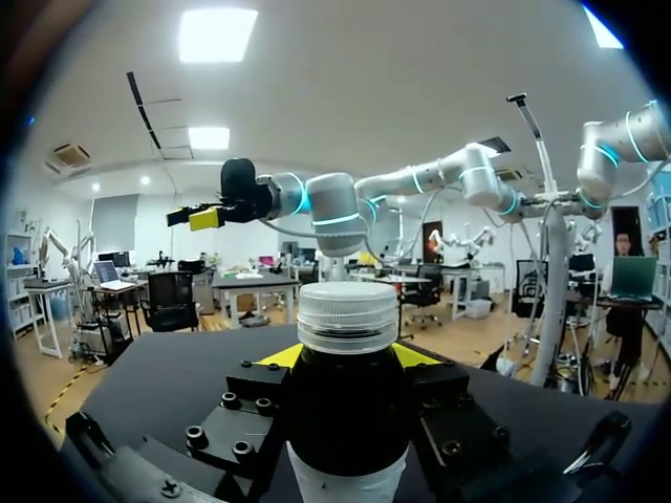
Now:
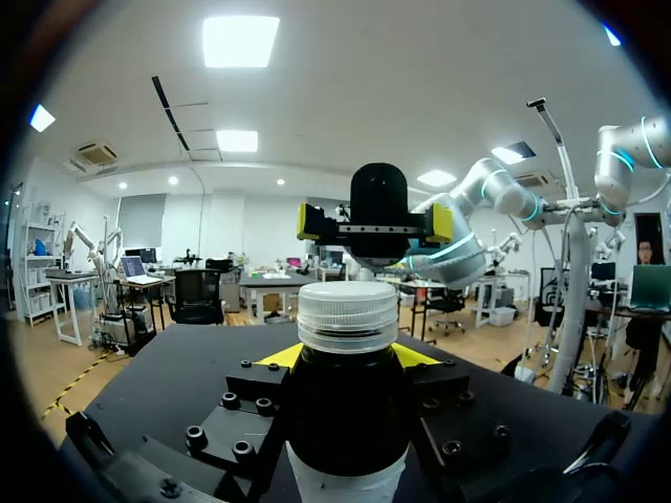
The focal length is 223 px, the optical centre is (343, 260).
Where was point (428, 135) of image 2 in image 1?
[401, 131]
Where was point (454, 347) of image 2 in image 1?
[432, 341]
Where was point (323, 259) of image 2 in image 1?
[295, 256]
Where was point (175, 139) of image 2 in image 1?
[147, 138]
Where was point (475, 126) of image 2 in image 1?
[450, 121]
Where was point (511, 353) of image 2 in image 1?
[490, 345]
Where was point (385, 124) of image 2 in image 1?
[358, 119]
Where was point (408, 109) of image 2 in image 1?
[382, 104]
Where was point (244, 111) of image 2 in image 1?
[217, 107]
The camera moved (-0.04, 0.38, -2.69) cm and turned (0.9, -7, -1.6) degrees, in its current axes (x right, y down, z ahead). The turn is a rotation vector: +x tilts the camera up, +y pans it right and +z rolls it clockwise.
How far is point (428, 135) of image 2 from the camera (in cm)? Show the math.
Same point in image 1: (401, 131)
Lens distortion: too large to triangulate
Depth ≈ 216.6 cm
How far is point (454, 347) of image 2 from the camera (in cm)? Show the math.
Same point in image 1: (432, 341)
Lens distortion: too large to triangulate
Depth ≈ 227.9 cm
